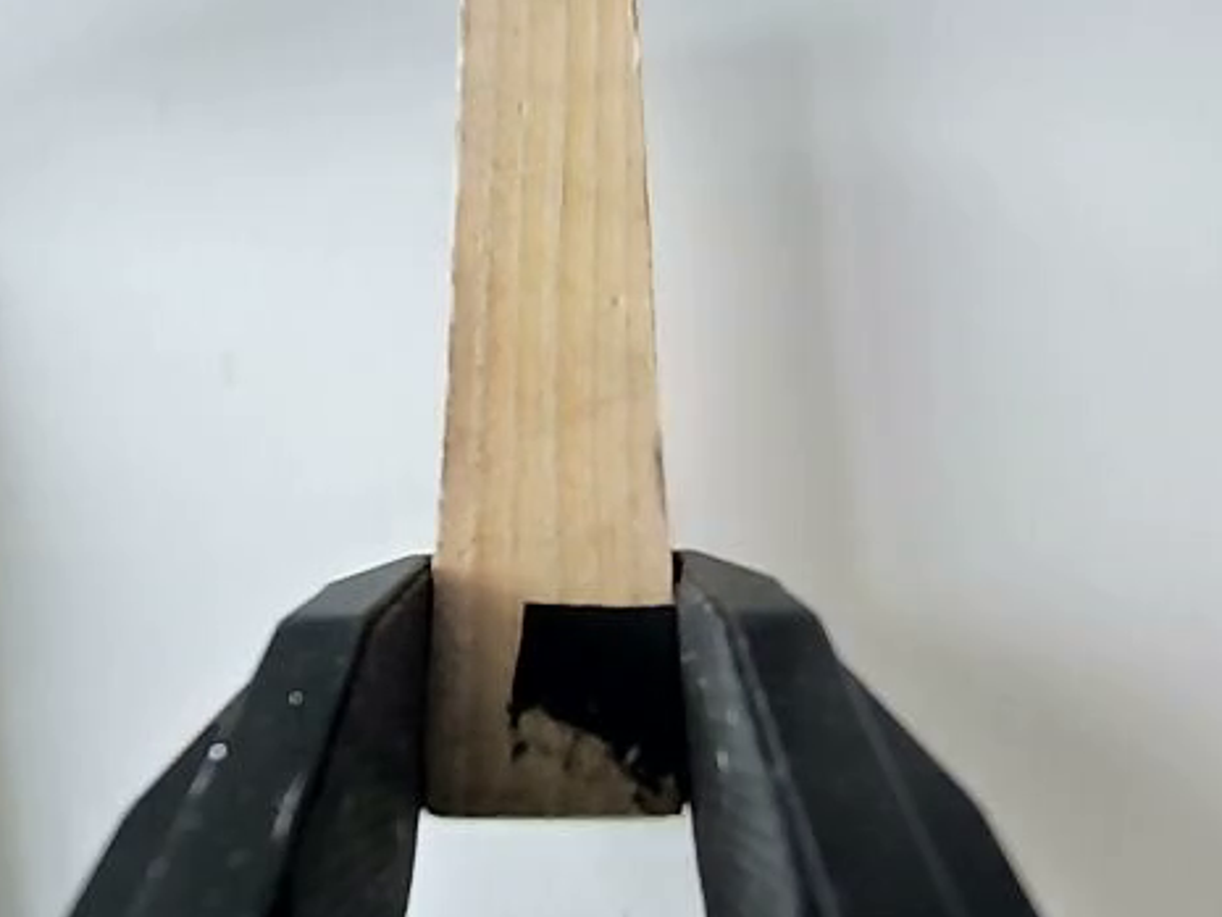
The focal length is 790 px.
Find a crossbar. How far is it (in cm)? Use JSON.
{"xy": [547, 243], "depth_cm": 10.6}
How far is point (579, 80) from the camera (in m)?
0.116
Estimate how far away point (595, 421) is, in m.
0.096
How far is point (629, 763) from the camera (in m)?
0.084
